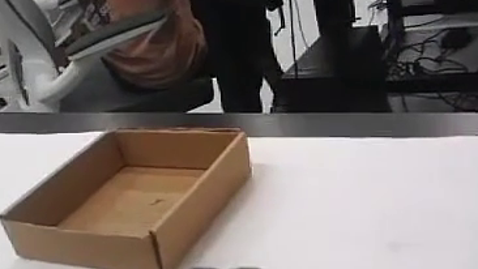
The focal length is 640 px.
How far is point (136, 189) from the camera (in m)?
0.58
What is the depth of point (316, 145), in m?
0.59
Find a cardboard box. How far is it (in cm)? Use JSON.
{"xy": [133, 200], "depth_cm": 56.4}
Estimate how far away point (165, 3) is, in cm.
166.3
